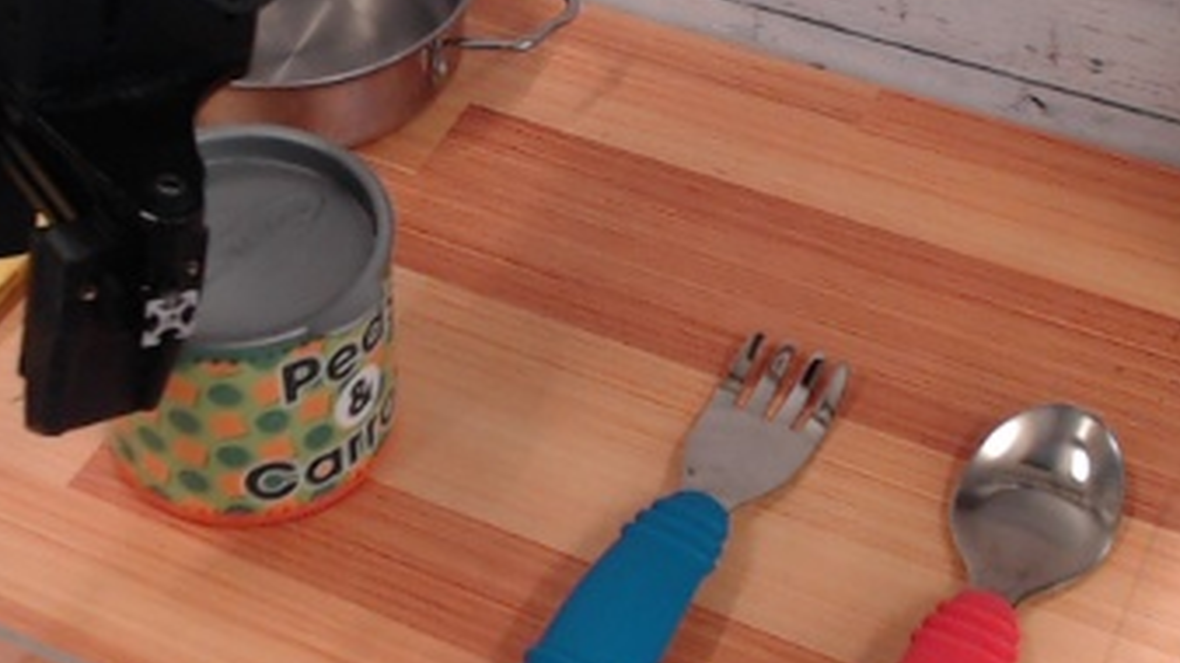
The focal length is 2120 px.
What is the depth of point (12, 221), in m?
0.439
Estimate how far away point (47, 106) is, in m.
0.368
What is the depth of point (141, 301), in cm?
36.2
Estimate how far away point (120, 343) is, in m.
0.393
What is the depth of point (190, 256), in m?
0.375
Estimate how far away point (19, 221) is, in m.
0.440
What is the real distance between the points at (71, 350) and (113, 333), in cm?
0.8
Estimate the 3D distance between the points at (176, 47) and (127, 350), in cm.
5.8
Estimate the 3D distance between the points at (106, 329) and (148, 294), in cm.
1.7
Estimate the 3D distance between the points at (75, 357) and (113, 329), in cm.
0.8
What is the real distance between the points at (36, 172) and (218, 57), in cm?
3.9
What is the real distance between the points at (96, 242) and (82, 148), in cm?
1.6
